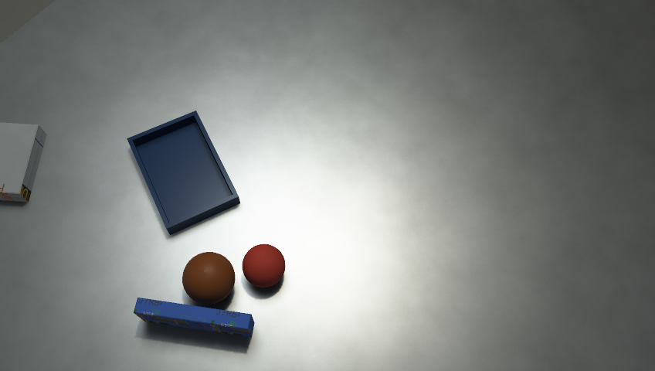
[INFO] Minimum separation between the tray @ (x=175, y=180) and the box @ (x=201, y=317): 7.1 cm
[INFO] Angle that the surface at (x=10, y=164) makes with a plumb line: 90°
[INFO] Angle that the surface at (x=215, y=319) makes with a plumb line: 89°
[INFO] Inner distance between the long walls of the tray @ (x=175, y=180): 6.6 cm
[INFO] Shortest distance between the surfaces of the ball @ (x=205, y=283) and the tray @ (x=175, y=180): 4.0 cm
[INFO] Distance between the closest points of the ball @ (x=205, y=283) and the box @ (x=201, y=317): 0.6 cm
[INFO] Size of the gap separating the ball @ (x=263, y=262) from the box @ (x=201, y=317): 3.0 cm
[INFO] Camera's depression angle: 67°
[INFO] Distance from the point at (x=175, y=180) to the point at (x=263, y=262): 13.7 cm
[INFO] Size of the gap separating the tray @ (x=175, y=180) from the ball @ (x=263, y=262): 5.4 cm
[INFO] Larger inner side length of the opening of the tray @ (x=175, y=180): 9.8 cm
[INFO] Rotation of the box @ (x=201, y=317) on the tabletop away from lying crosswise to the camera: 8°
